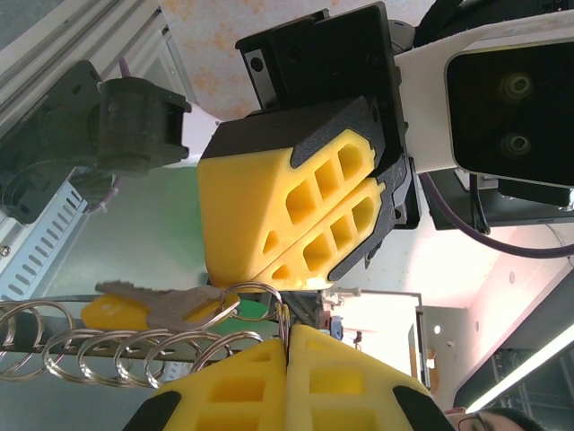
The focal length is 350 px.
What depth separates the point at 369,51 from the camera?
0.121 m

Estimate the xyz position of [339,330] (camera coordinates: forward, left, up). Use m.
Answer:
(3.155, -0.509, -1.025)

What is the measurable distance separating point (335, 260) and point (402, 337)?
3872mm

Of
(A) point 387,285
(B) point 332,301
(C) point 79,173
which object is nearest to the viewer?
(C) point 79,173

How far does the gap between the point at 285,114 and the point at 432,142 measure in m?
0.066

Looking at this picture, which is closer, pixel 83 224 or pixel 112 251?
pixel 83 224

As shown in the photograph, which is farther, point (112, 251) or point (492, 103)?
point (112, 251)

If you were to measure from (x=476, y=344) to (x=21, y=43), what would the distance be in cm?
603.3

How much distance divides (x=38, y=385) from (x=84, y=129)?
0.888ft

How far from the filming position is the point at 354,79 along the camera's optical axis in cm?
12.9

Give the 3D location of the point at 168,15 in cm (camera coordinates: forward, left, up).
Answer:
(57.9, 19.0, 33.2)

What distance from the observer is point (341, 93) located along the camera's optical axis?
0.135 m

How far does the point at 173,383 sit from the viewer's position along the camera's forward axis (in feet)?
0.215

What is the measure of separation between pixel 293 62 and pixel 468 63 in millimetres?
62

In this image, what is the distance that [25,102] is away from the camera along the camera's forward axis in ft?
1.145

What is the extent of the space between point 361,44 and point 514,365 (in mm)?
5396

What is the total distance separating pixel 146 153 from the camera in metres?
0.322

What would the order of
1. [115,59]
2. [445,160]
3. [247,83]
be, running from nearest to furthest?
1. [445,160]
2. [115,59]
3. [247,83]

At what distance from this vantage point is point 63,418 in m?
0.399

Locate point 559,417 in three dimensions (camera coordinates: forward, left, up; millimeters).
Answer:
(3666, -2887, -2103)

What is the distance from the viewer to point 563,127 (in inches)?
4.02

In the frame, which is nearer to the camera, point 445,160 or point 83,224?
point 445,160

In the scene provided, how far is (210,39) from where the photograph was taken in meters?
0.605
